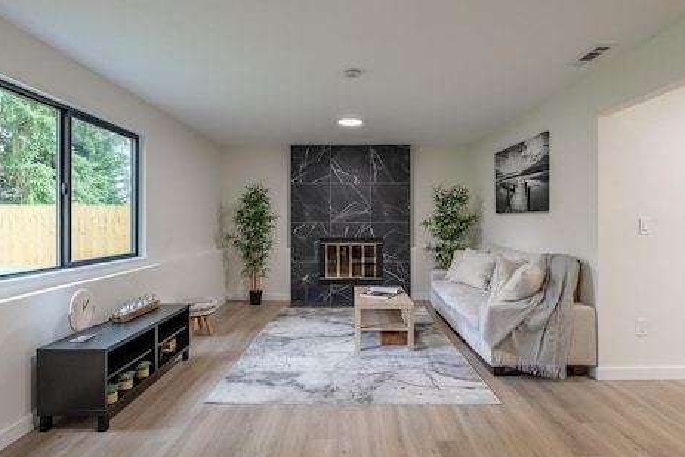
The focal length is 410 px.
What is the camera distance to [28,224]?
2.72 metres

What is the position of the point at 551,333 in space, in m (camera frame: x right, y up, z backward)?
(1.61, -0.81, -3.15)

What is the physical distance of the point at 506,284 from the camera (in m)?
3.50

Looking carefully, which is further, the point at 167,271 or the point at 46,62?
the point at 167,271

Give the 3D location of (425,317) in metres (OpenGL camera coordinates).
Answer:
(1.05, -1.12, -5.18)

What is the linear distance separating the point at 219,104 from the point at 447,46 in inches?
90.9

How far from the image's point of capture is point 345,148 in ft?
20.6

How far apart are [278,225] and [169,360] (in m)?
3.31

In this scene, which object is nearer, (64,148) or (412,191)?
(64,148)

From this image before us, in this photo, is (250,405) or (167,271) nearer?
(250,405)

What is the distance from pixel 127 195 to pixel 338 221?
3.09m

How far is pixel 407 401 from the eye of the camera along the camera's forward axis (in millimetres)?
2801

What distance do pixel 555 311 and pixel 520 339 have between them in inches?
13.8

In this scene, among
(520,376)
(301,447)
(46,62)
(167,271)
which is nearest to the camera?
(301,447)

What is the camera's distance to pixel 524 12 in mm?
2183

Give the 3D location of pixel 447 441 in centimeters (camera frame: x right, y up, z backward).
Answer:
(59, -119, -230)

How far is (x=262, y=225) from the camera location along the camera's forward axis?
19.9ft

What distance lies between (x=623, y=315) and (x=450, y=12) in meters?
2.60

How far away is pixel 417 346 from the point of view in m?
3.97

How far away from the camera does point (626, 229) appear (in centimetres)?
311

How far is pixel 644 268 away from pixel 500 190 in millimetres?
2102

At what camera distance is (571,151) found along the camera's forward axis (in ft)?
11.4

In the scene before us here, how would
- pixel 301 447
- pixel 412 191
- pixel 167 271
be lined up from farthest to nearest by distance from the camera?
pixel 412 191
pixel 167 271
pixel 301 447
